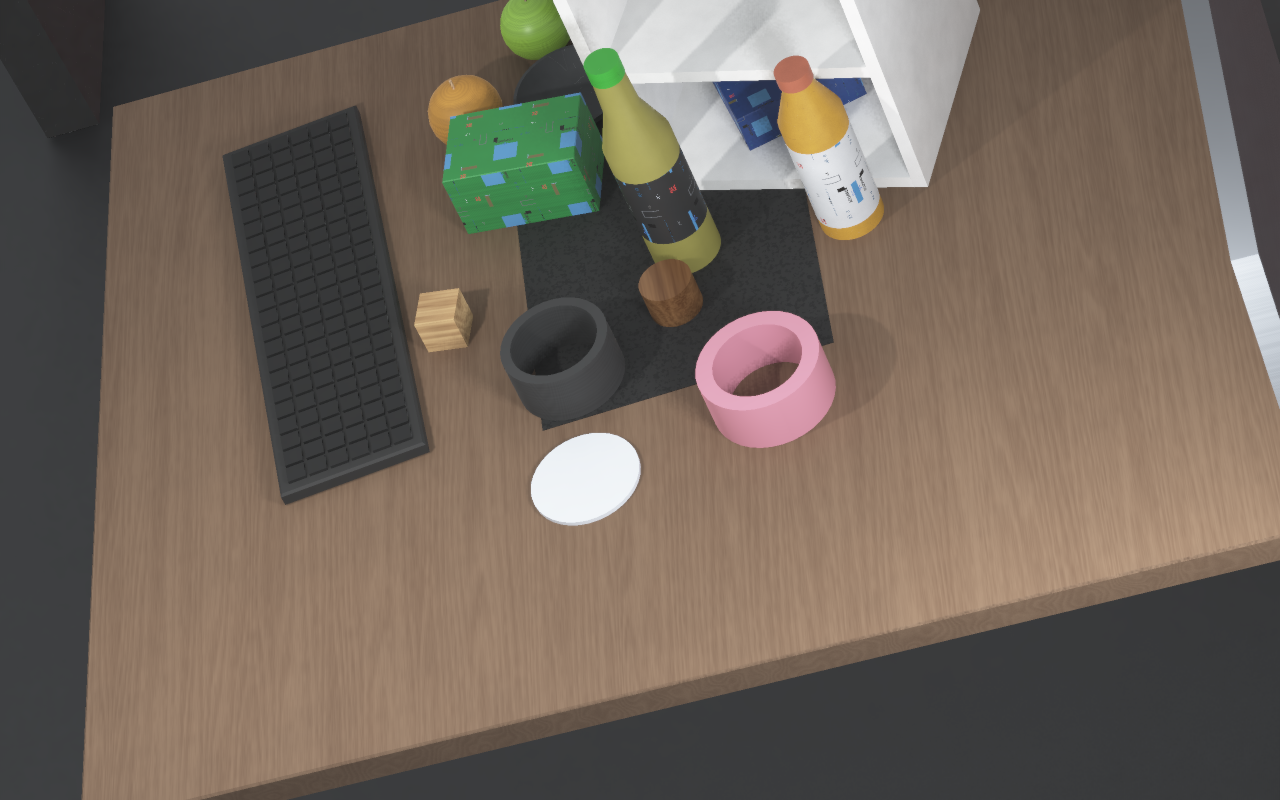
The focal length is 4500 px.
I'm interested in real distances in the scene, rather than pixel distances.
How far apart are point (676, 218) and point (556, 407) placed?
0.188 meters

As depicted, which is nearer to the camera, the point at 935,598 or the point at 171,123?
the point at 935,598

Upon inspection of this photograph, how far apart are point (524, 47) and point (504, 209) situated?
7.32 inches

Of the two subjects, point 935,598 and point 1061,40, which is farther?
point 1061,40

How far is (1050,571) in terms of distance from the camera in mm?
3460

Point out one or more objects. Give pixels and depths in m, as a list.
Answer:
- bottle (826, 153): 3.682 m
- cube (443, 320): 3.796 m

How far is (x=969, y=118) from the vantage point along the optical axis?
380.5 cm

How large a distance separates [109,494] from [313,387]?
198 millimetres

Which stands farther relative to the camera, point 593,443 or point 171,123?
point 171,123

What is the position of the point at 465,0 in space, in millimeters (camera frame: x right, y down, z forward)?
(-216, -495, 5574)

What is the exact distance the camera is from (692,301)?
12.290 ft

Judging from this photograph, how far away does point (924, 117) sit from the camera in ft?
12.333

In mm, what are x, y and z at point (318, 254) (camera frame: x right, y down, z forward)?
(-280, -127, 3926)

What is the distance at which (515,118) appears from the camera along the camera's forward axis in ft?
12.730

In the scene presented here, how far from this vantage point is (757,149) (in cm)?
384.4

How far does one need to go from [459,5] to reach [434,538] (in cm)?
197.9

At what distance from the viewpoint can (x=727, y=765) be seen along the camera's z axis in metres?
4.663

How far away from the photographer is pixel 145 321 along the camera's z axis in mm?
3966
